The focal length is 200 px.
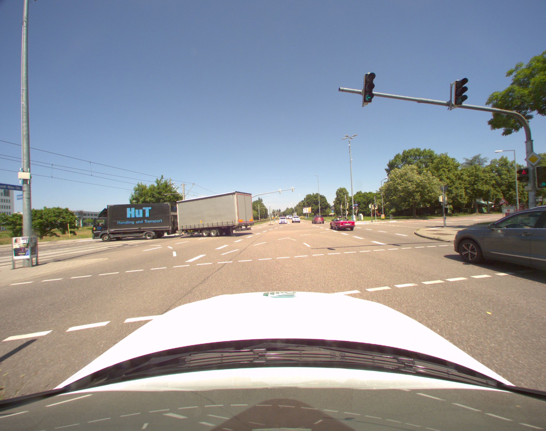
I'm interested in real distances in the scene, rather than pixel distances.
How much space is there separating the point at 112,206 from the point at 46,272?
54.3ft

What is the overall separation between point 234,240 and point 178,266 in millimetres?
7582

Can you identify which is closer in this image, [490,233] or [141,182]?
[490,233]

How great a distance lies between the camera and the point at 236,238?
51.8ft

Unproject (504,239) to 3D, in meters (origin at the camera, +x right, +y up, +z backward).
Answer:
(5.67, -0.62, -5.08)

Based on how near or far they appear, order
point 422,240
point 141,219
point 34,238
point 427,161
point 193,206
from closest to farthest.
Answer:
point 34,238 → point 422,240 → point 193,206 → point 141,219 → point 427,161

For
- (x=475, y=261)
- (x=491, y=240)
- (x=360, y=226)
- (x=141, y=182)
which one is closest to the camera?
(x=491, y=240)

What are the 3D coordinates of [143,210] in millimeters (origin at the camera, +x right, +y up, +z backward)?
(-13771, 384, -21058)

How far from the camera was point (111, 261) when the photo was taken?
8.44 metres

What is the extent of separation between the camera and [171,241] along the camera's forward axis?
56.3 feet

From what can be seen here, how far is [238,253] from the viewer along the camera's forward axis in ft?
28.4

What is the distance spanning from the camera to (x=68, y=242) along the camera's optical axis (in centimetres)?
2301

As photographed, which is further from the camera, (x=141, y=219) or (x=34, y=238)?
(x=141, y=219)

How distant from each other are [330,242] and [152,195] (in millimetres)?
36503

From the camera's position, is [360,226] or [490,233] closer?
[490,233]

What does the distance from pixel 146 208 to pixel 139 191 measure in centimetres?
1801

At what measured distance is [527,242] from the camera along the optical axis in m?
4.64

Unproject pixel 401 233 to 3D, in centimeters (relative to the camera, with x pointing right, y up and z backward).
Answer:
(926, -144, -1522)

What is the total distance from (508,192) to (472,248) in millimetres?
68886

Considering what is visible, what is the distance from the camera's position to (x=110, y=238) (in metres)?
20.9

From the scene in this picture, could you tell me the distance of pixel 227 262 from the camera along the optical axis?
6.97 meters

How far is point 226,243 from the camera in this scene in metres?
12.6

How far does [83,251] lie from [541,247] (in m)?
21.3
